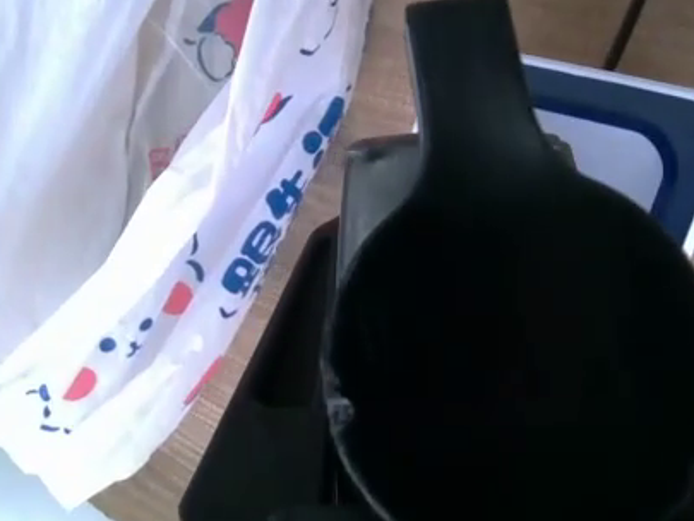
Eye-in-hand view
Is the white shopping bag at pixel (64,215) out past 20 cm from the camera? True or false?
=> true
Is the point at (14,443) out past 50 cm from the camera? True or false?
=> false
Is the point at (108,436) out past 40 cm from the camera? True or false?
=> false
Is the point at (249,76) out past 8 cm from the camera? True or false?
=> true
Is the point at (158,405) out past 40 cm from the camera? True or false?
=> false
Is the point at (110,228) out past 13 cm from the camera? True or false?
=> true
